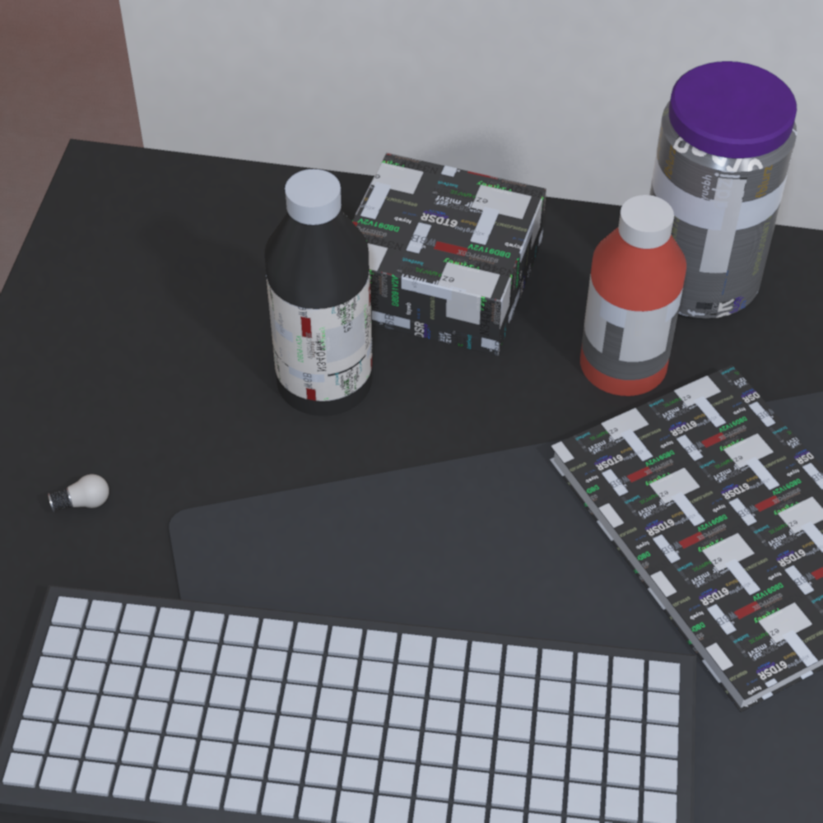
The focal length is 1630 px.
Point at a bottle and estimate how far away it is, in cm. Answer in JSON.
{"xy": [633, 300], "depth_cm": 94.3}
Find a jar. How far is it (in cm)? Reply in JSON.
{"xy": [724, 178], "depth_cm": 94.8}
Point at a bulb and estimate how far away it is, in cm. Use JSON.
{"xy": [81, 494], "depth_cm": 94.2}
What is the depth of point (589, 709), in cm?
85.2
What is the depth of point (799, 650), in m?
0.877
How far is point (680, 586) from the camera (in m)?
0.902
